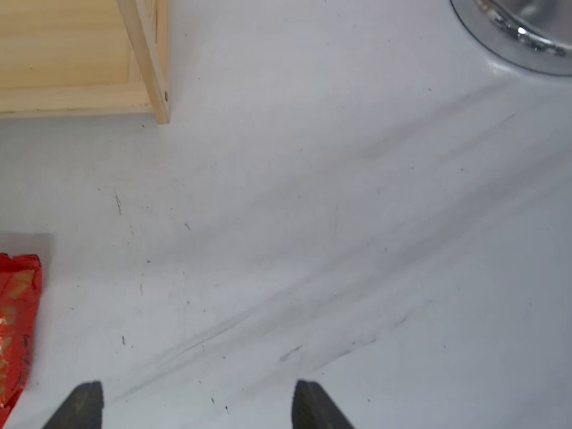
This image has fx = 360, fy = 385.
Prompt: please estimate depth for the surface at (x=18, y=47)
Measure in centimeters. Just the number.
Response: 22.8

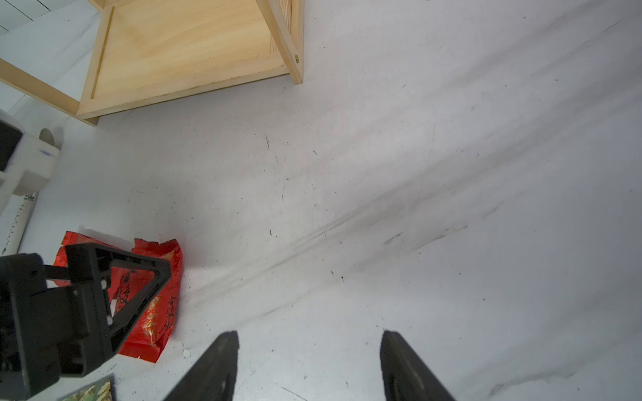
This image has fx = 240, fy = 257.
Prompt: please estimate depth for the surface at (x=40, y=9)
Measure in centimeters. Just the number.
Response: 45.7

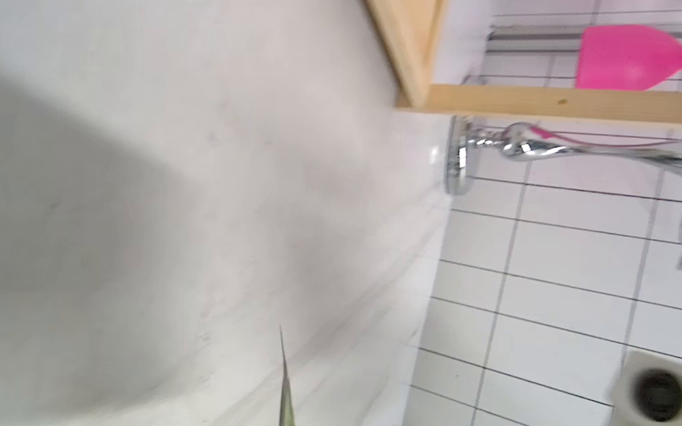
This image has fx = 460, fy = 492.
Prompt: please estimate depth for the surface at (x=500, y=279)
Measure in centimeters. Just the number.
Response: 74.7

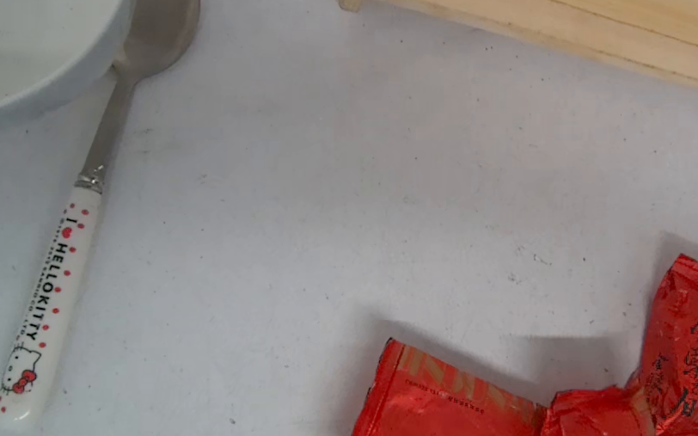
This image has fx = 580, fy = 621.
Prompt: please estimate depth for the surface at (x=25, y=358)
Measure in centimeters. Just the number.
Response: 21.8

